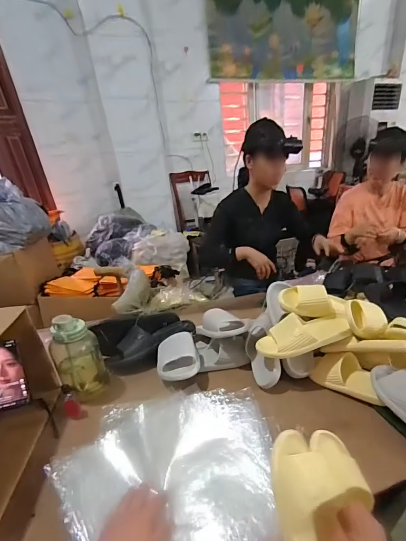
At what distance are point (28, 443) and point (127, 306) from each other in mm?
623

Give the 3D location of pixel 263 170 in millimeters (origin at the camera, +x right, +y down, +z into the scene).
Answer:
(274, -399, 1445)

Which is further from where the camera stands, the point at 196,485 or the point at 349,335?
the point at 349,335

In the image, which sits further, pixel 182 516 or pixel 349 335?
pixel 349 335

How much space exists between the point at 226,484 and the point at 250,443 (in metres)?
0.100

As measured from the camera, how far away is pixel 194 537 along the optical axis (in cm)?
42.3

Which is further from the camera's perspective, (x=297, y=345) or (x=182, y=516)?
(x=297, y=345)

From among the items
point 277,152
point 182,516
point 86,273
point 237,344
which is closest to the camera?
point 182,516

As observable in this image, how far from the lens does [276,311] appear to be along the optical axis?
2.879 feet

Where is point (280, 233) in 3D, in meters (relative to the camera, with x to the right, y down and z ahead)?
(0.448, -0.187, 1.821)

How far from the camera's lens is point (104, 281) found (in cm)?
244.1

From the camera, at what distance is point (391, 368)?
2.252 feet

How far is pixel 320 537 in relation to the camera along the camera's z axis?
0.343m

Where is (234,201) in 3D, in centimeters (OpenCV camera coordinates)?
(16.5, -29.5, 157.2)

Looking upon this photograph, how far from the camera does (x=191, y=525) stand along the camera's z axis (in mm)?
443

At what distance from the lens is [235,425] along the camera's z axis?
2.037 ft

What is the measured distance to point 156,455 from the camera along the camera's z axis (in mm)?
586

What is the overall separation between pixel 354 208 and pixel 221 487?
160.2cm

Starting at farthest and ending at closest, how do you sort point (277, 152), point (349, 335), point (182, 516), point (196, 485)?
point (277, 152), point (349, 335), point (196, 485), point (182, 516)

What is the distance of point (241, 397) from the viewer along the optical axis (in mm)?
714

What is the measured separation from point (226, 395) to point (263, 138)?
1.043 metres

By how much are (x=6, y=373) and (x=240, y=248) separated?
37.51 inches

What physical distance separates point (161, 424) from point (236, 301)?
82.3cm
